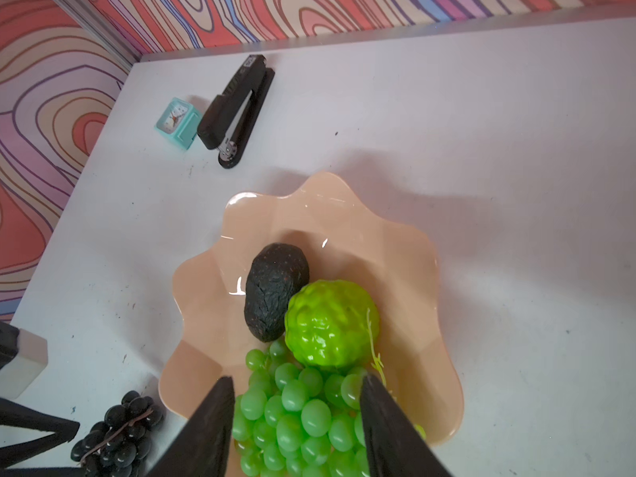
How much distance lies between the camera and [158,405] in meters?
0.304

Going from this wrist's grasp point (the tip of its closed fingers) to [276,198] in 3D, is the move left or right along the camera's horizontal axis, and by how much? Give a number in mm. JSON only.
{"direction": "left", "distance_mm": 34}

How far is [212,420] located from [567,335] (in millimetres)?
250

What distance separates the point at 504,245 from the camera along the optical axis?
237 mm

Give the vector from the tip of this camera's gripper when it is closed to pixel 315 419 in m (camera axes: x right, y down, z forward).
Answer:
(0.006, 0.053, 0.069)

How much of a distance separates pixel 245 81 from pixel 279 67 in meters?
0.069

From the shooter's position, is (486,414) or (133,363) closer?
(486,414)

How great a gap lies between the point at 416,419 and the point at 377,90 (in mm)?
308

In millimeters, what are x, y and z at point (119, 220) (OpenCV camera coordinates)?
(-333, -29, 422)

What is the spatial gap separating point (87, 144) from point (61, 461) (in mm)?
554

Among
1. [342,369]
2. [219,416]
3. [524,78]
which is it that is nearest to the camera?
[219,416]

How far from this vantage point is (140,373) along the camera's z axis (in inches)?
12.78

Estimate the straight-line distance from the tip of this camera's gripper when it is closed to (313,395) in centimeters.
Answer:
10.0

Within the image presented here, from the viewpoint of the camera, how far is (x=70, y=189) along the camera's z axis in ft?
1.791

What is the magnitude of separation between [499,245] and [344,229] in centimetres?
12.9

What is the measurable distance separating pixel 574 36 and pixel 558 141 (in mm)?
103

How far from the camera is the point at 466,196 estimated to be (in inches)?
10.12

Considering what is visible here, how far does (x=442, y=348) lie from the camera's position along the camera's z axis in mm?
182

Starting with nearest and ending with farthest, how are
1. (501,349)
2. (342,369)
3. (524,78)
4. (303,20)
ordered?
1. (342,369)
2. (501,349)
3. (524,78)
4. (303,20)

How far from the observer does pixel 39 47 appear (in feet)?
1.504

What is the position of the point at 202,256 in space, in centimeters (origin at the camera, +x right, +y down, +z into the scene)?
(-12.0, 1.8, 26.7)

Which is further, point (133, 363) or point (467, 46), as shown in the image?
point (133, 363)

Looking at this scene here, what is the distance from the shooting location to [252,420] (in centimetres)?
18.7

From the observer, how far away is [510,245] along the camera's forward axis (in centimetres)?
23.5

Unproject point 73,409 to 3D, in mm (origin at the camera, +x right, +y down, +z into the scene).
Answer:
(-340, 223, 346)

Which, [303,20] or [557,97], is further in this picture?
[303,20]

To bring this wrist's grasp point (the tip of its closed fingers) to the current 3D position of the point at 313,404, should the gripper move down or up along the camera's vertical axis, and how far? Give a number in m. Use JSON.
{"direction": "down", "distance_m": 0.048}
